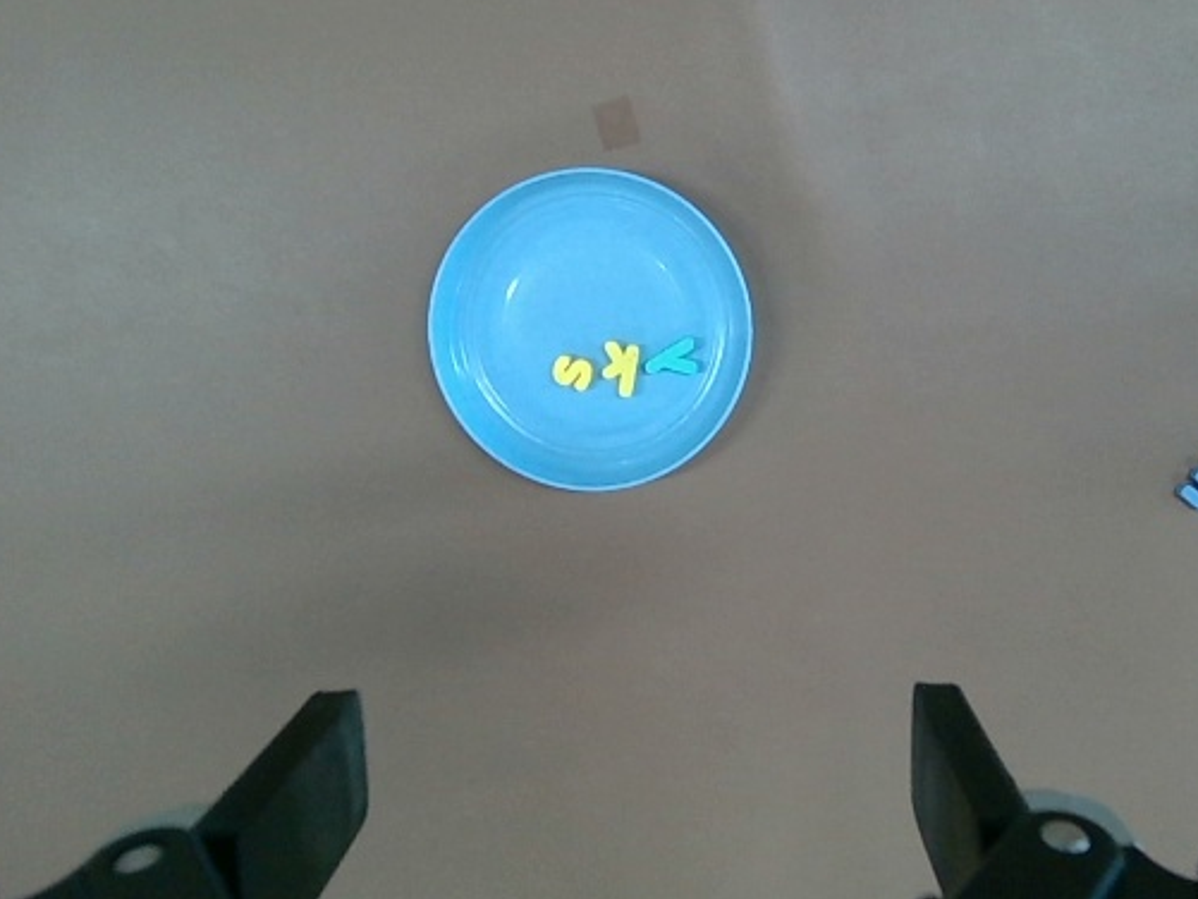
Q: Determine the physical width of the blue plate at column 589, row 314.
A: Edge to edge, the blue plate at column 589, row 314 spans 7.8in.
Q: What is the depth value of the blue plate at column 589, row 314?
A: The blue plate at column 589, row 314 appears at a camera distance of 23.1in.
